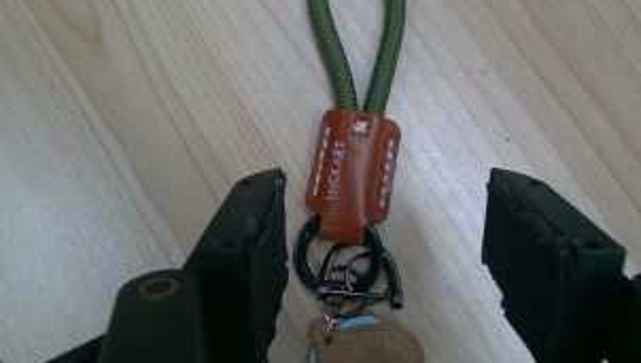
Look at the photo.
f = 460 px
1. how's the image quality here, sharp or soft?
It's a bit soft and grainy, with fairly dim lighting.
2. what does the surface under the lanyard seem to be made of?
It looks like light wood or a wood-grain laminate.
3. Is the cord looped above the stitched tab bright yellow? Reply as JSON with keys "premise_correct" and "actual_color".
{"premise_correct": false, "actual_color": "green"}
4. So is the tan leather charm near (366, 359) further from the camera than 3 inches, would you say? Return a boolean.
True
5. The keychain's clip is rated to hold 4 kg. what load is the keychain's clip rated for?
The clip is rated for 4 kg.
